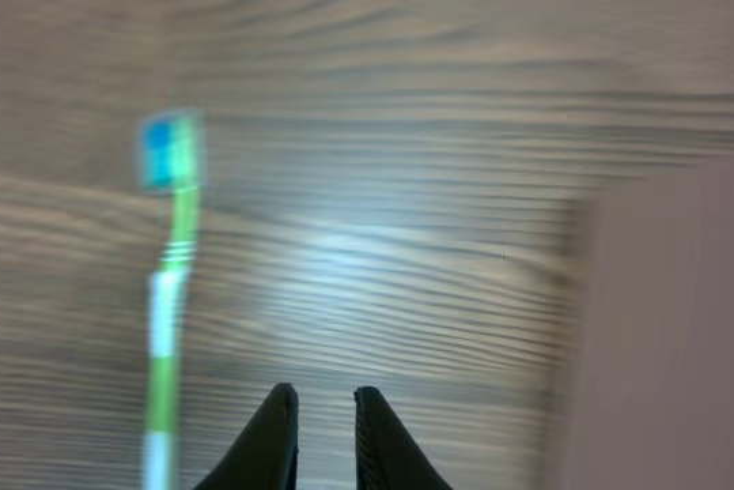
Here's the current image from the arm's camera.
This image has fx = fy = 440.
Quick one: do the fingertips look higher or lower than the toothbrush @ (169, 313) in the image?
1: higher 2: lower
2
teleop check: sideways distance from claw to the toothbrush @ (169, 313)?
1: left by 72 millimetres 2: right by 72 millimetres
1
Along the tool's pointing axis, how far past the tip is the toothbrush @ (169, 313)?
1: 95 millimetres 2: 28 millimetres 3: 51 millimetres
1
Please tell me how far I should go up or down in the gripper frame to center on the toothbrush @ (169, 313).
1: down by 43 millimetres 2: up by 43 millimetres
1
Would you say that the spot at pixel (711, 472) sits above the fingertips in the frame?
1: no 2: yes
1
